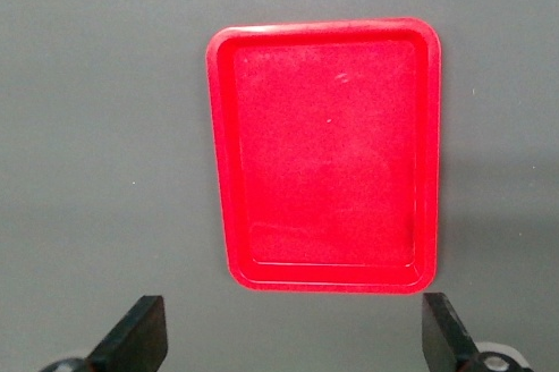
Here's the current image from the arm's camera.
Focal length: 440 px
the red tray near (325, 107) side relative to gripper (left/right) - right
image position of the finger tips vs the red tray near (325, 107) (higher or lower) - lower
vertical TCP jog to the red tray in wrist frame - up by 0.089 m
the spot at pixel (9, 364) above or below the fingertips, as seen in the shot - below
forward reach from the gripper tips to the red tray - 0.373 m
